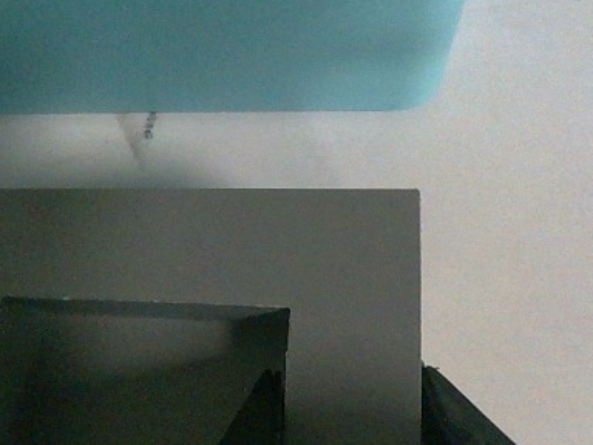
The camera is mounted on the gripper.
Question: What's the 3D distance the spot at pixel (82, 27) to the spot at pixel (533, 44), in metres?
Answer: Best guess: 0.13 m.

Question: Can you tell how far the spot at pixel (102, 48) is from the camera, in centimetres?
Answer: Estimated at 16 cm.

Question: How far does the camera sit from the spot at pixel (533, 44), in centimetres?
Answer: Roughly 20 cm.

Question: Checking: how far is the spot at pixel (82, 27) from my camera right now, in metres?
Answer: The depth is 0.15 m.

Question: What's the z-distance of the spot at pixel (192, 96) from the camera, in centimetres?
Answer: Depth: 19 cm.

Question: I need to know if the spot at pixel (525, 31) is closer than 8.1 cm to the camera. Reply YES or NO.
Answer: NO

